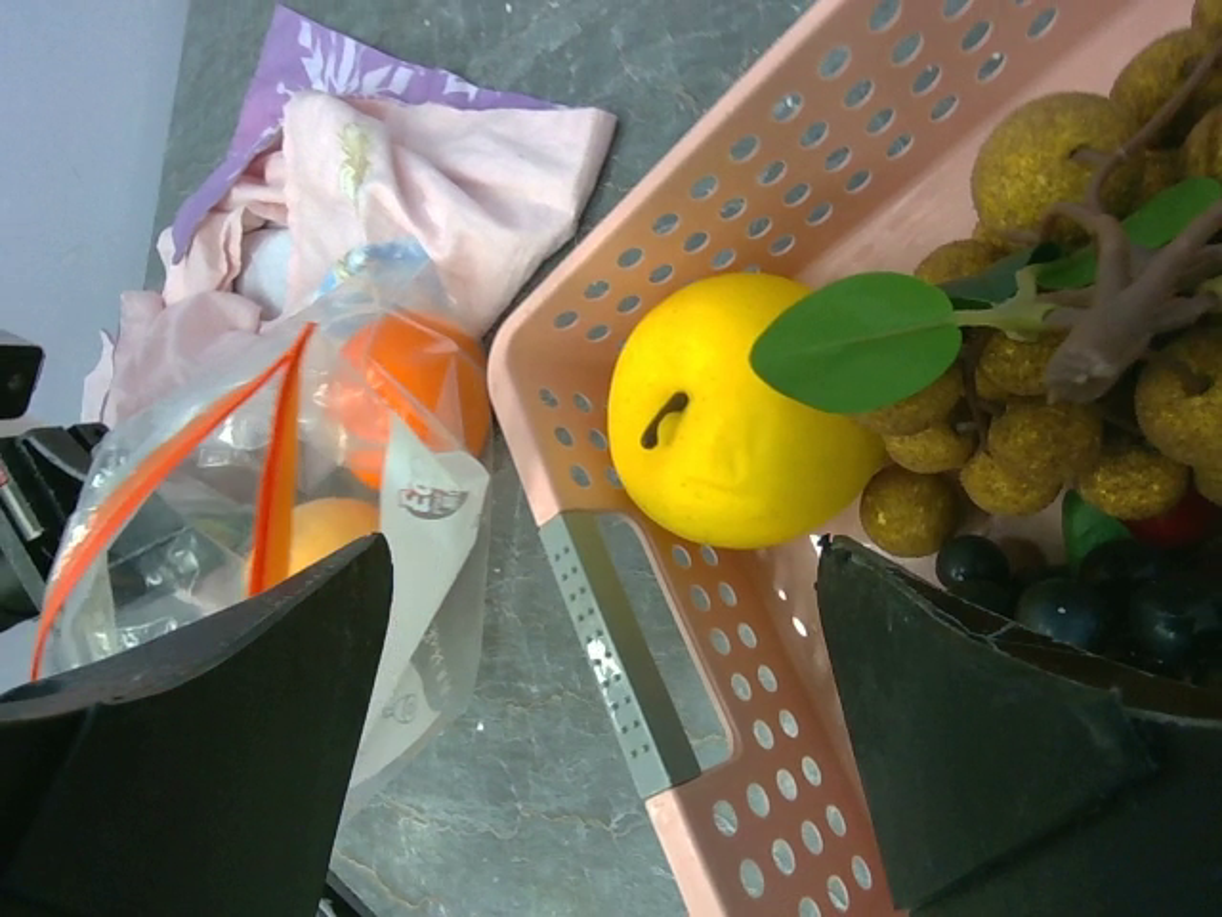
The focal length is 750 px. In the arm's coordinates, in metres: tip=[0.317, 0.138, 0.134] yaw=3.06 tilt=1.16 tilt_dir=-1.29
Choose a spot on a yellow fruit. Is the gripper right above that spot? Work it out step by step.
Yellow fruit: pixel (739, 467)
Spot straight below the gripper: (763, 549)
Error right in the picture: about 0.003 m
Error up in the picture: about 0.020 m
Picture right, in the arm's axes = (cos(yaw), sin(yaw)) = (cos(3.06), sin(3.06)) = (-0.997, 0.082)
Picture up, in the arm's axes = (-sin(yaw), cos(yaw)) = (-0.082, -0.997)
Move = error right * picture right + error up * picture up = 0.003 * (-0.997, 0.082) + 0.020 * (-0.082, -0.997) = (-0.005, -0.020) m
Goal = tip + move = (0.317, 0.138) + (-0.005, -0.020) = (0.312, 0.118) m
Length of the move = sqrt((-0.005)^2 + (-0.020)^2) = 0.021 m
Lined up (within 0.02 m)? 0.021 >= 0.02, so no
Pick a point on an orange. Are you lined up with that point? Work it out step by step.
Orange: pixel (422, 367)
Spot straight below the gripper: (763, 549)
Error right in the picture: about -0.166 m
Error up in the picture: about 0.081 m
Picture right, in the arm's axes = (cos(yaw), sin(yaw)) = (cos(3.06), sin(3.06)) = (-0.997, 0.082)
Picture up, in the arm's axes = (-sin(yaw), cos(yaw)) = (-0.082, -0.997)
Move = error right * picture right + error up * picture up = -0.166 * (-0.997, 0.082) + 0.081 * (-0.082, -0.997) = (0.159, -0.094) m
Goal = tip + move = (0.317, 0.138) + (0.159, -0.094) = (0.476, 0.044) m
Length of the move = sqrt(0.159^2 + (-0.094)^2) = 0.185 m
Lined up (within 0.02 m)? 0.185 >= 0.02, so no
